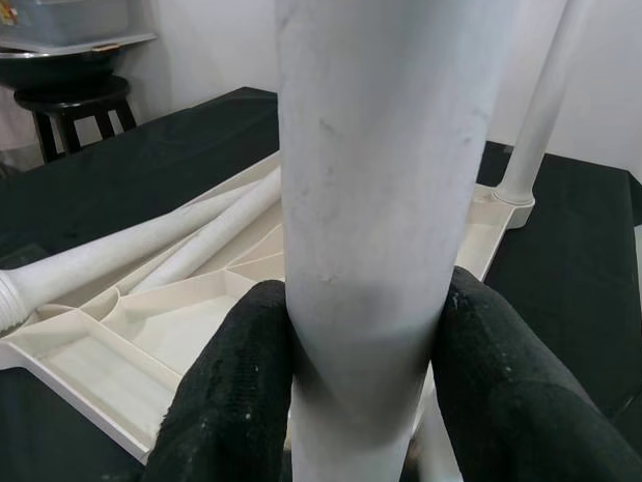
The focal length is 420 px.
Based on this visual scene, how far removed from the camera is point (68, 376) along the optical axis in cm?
31.4

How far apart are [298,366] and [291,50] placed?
0.057 m

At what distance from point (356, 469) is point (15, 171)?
1300 mm

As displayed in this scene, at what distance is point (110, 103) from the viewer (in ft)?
3.092

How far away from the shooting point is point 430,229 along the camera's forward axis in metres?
0.063

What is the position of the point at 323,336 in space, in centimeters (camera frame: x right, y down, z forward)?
(0.0, 1.7, 7.3)

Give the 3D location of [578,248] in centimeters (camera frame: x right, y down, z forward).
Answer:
(31.2, 0.9, 49.8)

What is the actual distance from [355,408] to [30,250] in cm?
49.2

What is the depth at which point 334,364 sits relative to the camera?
0.249ft

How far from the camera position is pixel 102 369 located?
0.320m

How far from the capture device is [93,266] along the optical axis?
0.391 metres

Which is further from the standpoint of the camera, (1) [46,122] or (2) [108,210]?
(1) [46,122]

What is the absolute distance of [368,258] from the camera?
0.207 ft

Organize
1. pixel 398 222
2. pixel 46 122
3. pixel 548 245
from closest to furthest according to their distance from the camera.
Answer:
pixel 398 222 → pixel 548 245 → pixel 46 122

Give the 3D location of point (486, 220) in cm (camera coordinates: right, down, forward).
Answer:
(20.2, -2.5, 50.5)

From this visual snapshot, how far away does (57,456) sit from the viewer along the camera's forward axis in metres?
0.275

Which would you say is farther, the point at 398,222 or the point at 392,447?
the point at 392,447

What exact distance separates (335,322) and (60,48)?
0.997 meters

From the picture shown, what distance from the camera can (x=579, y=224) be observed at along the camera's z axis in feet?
1.772

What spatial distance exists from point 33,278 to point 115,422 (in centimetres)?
15.8

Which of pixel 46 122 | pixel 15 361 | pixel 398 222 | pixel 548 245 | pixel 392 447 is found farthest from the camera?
pixel 46 122

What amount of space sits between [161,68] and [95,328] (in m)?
0.858
